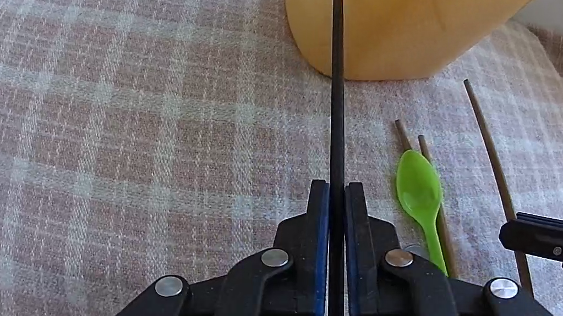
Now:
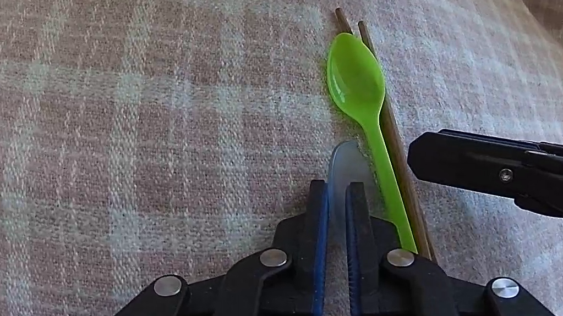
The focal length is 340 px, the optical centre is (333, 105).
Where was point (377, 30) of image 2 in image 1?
[428, 132]
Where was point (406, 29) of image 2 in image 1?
[451, 127]
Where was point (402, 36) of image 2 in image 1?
[448, 134]
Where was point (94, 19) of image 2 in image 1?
[200, 146]
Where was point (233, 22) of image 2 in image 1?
[316, 144]
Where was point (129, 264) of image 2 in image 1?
out of view
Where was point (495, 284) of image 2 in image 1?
on the gripper
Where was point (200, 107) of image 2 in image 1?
hidden
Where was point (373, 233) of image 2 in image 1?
on the gripper
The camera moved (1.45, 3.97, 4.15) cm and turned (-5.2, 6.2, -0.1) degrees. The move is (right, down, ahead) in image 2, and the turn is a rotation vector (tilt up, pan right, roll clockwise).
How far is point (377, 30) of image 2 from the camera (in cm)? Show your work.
Match in image 1: (428, 132)
Lens distortion: small
Without the rotation = (428, 132) rotated by (5.2, -6.2, 0.1) degrees = (389, 101)
Disparity in y = 101 − 30 = 71 px
Pixels from centre = 101 − 105 = -4 px
Depth = (focal length × move down − pixels from centre × move ahead) / disparity = (340 × 3.97 − (-4) × 4.15) / 71 = (1349.8 − (-16.6)) / 71 = 1366.4 / 71 = 19.2 cm
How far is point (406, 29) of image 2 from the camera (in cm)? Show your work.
Match in image 1: (451, 127)
Lens distortion: too large to triangulate
Estimated depth ≈ 19.7 cm
